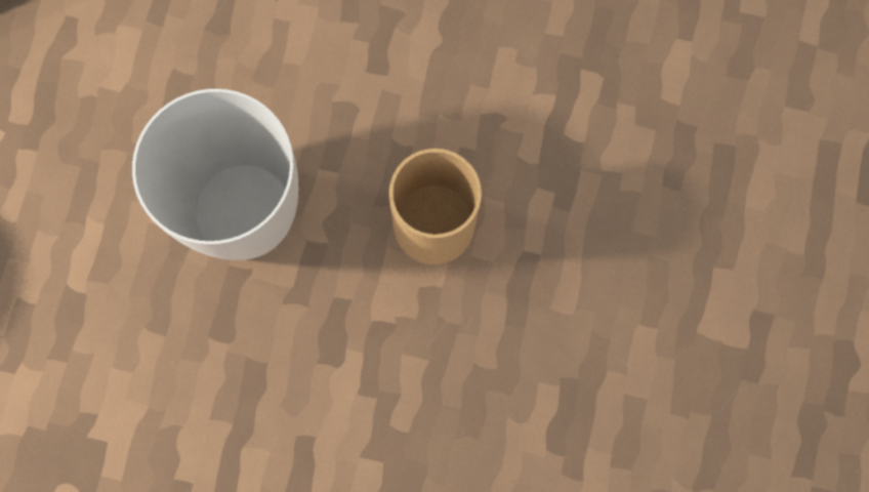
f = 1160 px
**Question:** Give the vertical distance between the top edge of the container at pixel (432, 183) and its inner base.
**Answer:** About 6 cm.

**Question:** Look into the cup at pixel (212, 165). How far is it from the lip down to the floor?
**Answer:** About 9 cm.

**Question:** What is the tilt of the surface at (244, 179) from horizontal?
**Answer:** About 0 deg.

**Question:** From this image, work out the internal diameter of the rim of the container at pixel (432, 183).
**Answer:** About 4 cm.

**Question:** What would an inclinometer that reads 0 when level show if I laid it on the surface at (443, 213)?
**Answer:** About 0 deg.

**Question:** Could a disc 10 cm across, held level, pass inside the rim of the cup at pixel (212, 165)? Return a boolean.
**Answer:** False

